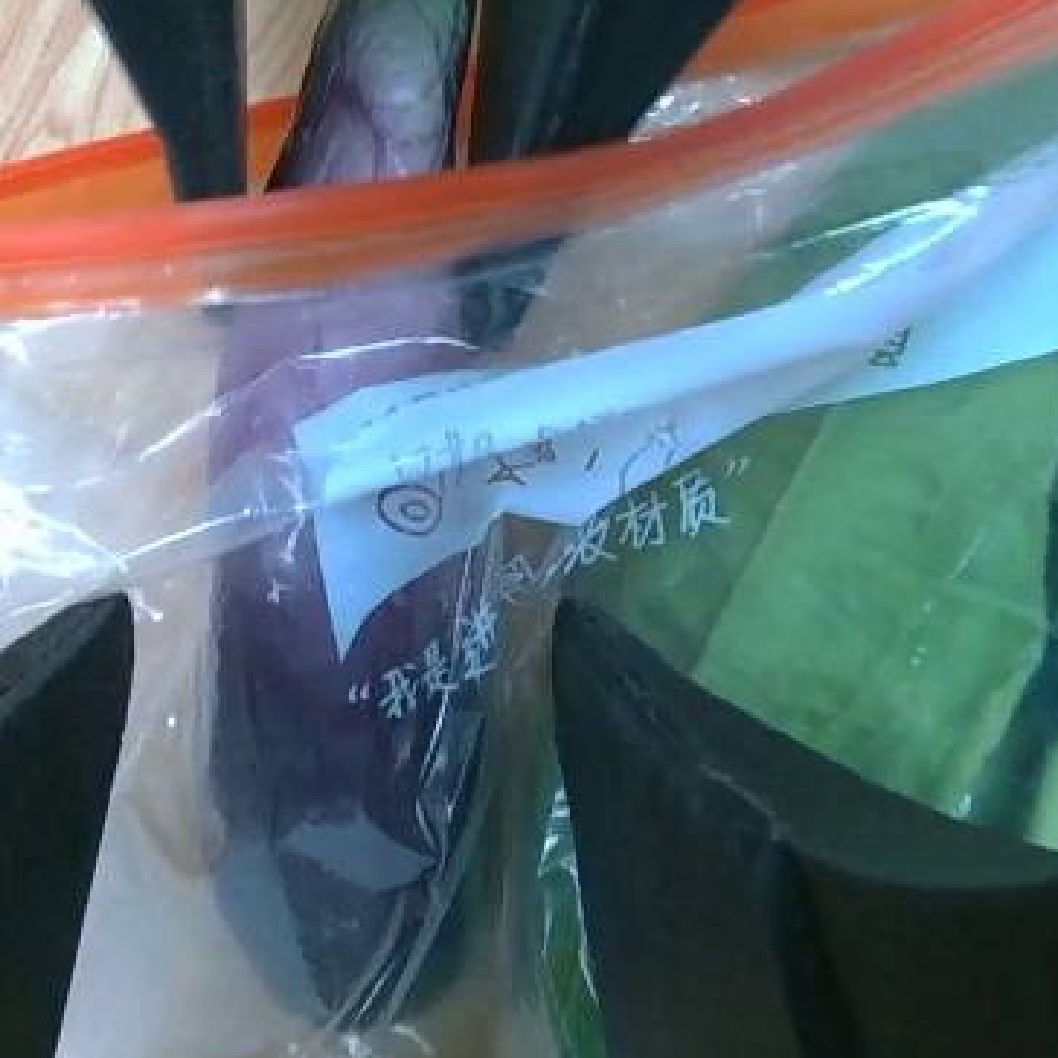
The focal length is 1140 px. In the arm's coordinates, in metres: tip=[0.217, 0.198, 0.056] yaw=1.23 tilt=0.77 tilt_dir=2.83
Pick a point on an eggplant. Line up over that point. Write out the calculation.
Eggplant: at (341, 754)
Spot straight below the gripper: (338, 626)
Offset right in the picture ≈ 0.001 m
Offset up in the picture ≈ -0.014 m
Picture right, in the arm's axes = (cos(yaw), sin(yaw)) = (cos(1.23), sin(1.23)) = (0.334, 0.942)
Picture up, in the arm's axes = (-sin(yaw), cos(yaw)) = (-0.942, 0.334)
Move = offset right * picture right + offset up * picture up = 0.001 * (0.334, 0.942) + (-0.014) * (-0.942, 0.334) = (0.014, -0.004) m
Goal = tip + move = (0.217, 0.198) + (0.014, -0.004) = (0.231, 0.194) m
Distance to move = sqrt(0.014^2 + (-0.004)^2) = 0.015 m
Lined up before the move (within 0.02 m)? 0.015 < 0.02, so yes
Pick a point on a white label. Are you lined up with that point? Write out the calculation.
White label: at (1007, 280)
Spot straight below the gripper: (338, 626)
Offset right in the picture ≈ 0.088 m
Offset up in the picture ≈ 0.046 m
Picture right, in the arm's axes = (cos(yaw), sin(yaw)) = (cos(1.23), sin(1.23)) = (0.334, 0.942)
Picture up, in the arm's axes = (-sin(yaw), cos(yaw)) = (-0.942, 0.334)
Move = offset right * picture right + offset up * picture up = 0.088 * (0.334, 0.942) + 0.046 * (-0.942, 0.334) = (-0.014, 0.098) m
Goal = tip + move = (0.217, 0.198) + (-0.014, 0.098) = (0.203, 0.296) m
Distance to move = sqrt((-0.014)^2 + 0.098^2) = 0.099 m
Lined up (within 0.02 m)? 0.099 >= 0.02, so no
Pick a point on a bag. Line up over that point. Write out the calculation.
Bag: at (896, 396)
Spot straight below the gripper: (338, 626)
Offset right in the picture ≈ 0.073 m
Offset up in the picture ≈ 0.031 m
Picture right, in the arm's axes = (cos(yaw), sin(yaw)) = (cos(1.23), sin(1.23)) = (0.334, 0.942)
Picture up, in the arm's axes = (-sin(yaw), cos(yaw)) = (-0.942, 0.334)
Move = offset right * picture right + offset up * picture up = 0.073 * (0.334, 0.942) + 0.031 * (-0.942, 0.334) = (-0.005, 0.079) m
Goal = tip + move = (0.217, 0.198) + (-0.005, 0.079) = (0.212, 0.277) m
Distance to move = sqrt((-0.005)^2 + 0.079^2) = 0.079 m
Lined up before the move (within 0.02 m)? 0.079 >= 0.02, so no
